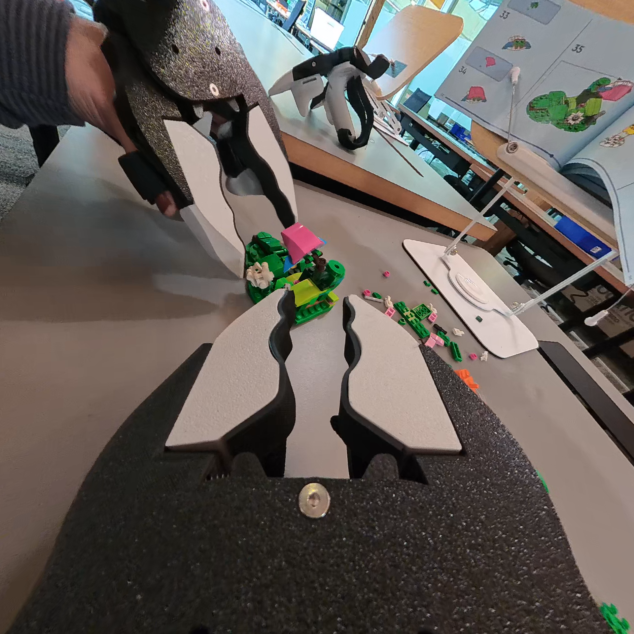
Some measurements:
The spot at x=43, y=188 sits 188 mm from the camera.
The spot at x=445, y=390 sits 76 mm from the camera.
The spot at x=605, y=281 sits 1354 mm from the camera.
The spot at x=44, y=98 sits 147 mm from the camera.
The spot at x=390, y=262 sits 367 mm from the camera.
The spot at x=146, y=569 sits 41 mm from the camera.
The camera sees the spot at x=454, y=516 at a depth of 47 mm.
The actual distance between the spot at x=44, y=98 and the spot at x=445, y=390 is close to 246 mm.
